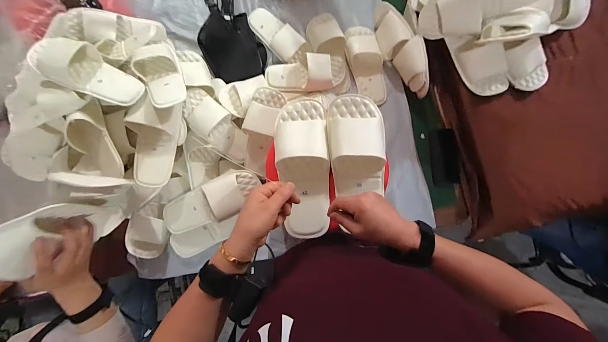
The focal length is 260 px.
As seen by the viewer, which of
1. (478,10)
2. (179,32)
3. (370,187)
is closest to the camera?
(370,187)

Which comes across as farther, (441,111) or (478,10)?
(441,111)

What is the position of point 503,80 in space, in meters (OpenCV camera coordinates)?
(0.511, -0.231, 0.674)

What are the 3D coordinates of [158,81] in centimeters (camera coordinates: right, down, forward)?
(-34.6, -21.2, 62.5)

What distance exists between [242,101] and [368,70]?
15.23 inches

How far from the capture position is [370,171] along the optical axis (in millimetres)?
515

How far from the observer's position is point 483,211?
0.682 meters

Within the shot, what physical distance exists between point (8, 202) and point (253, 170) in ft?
2.392

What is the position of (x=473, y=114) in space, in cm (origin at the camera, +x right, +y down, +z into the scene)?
(44.6, -14.7, 69.2)

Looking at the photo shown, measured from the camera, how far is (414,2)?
714 millimetres

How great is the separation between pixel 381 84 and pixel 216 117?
48.9 cm

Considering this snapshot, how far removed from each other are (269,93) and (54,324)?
2.785 ft

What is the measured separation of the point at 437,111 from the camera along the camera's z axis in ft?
2.635

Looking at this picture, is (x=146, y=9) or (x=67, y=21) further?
(x=146, y=9)

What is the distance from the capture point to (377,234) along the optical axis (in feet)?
1.295

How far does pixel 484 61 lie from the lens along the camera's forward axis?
2.224 feet

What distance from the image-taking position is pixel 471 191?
0.716m

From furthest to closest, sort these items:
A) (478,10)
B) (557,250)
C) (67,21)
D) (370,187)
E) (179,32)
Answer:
(557,250), (179,32), (67,21), (478,10), (370,187)

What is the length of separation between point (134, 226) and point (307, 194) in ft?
1.719

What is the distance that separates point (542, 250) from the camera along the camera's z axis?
3.387 feet

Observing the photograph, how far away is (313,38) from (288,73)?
13.1cm

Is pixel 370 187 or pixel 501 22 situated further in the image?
pixel 501 22

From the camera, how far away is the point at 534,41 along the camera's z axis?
2.114ft
